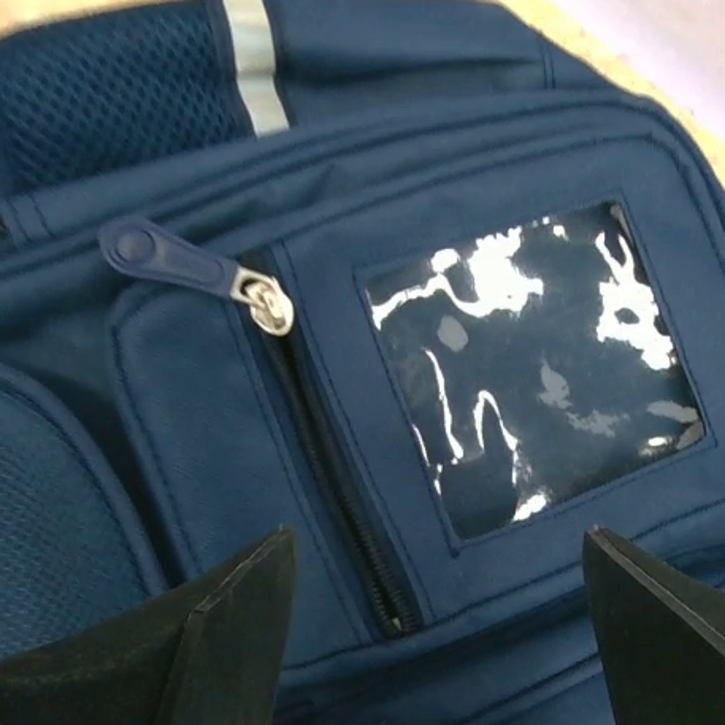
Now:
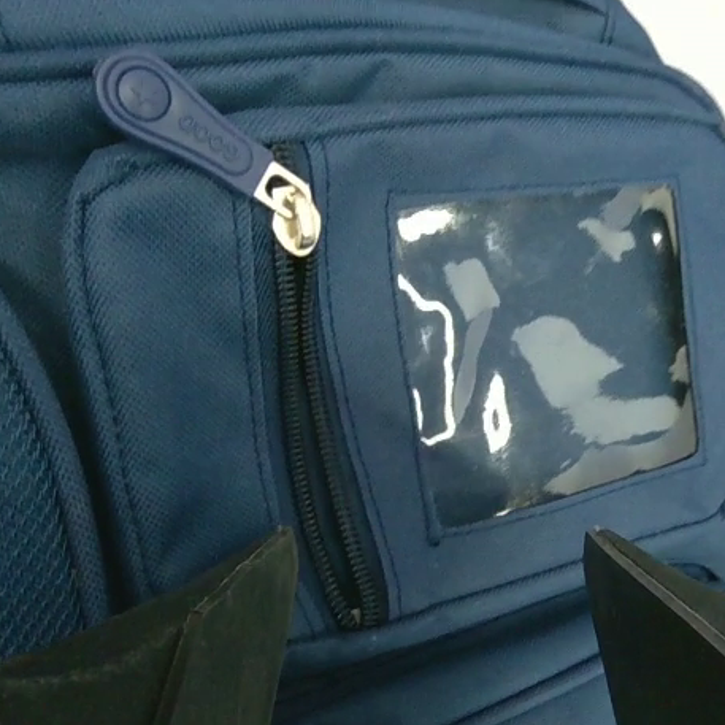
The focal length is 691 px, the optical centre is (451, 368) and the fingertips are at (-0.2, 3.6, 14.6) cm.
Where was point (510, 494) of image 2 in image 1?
[521, 502]
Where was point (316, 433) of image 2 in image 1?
[332, 474]
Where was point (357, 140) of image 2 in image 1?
[311, 234]
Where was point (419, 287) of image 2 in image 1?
[400, 339]
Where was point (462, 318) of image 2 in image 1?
[448, 355]
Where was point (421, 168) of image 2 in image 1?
[373, 243]
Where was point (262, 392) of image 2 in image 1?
[286, 446]
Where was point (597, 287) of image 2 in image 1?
[564, 306]
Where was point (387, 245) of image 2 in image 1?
[363, 310]
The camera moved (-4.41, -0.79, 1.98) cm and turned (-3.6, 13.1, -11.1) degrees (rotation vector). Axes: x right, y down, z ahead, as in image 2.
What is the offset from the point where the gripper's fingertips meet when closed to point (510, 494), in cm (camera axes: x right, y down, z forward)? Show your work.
Same point in image 1: (521, 502)
Lens distortion: small
Without the rotation = (521, 502) rotated by (3.6, -13.1, 11.1) degrees = (340, 454)
Shift in x = 340 - 510 = -170 px
Pixels from centre = 340 - 451 = -111 px
Depth = (focal length * move right - pixels from centre * move ahead) / shift = (691 * (-4.41) - (-111) * 1.98) / (-170) = (-3047.31 - (-219.78)) / (-170) = -2827.53 / (-170) = 16.6 cm
Right of the camera = (x - centre x) * depth / focal length = (510 - 451) * 16.6 / 691 = 1.4 cm
Down from the camera = (y - centre y) * depth / focal length = (494 - 368) * 16.6 / 691 = 3.0 cm
Offset = (right, down, depth) - fingertips = (1.4, 3.0, 16.6) - (-0.2, 3.6, 14.6) = (1.6, -0.6, 2.0) cm
If I closed now, would that point be between the fingertips? no
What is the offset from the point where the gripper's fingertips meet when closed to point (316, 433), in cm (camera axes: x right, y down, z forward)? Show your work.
Same point in image 1: (332, 474)
Lens distortion: small
Without the rotation = (332, 474) rotated by (3.6, -13.1, 11.1) degrees = (146, 394)
Shift in x = 146 - 316 = -170 px
Pixels from centre = 146 - 451 = -305 px
Depth = (focal length * move right - pixels from centre * move ahead) / shift = (691 * (-4.41) - (-305) * 1.98) / (-170) = (-3047.31 - (-603.9)) / (-170) = -2443.41 / (-170) = 14.4 cm
Right of the camera = (x - centre x) * depth / focal length = (316 - 451) * 14.4 / 691 = -2.8 cm
Down from the camera = (y - centre y) * depth / focal length = (433 - 368) * 14.4 / 691 = 1.4 cm
Offset = (right, down, depth) - fingertips = (-2.8, 1.4, 14.4) - (-0.2, 3.6, 14.6) = (-2.6, -2.2, -0.2) cm
If I closed now, would that point be between the fingertips? maybe
